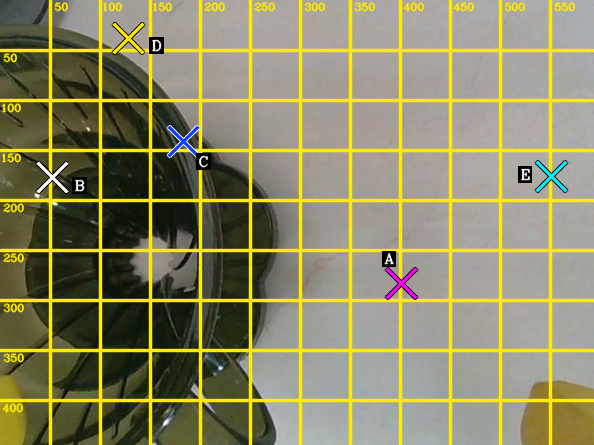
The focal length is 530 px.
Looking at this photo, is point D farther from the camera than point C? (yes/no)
Yes.
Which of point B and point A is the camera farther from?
Point A.
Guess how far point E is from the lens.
7 inches.
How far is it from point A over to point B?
5 inches.
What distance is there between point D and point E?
6 inches.
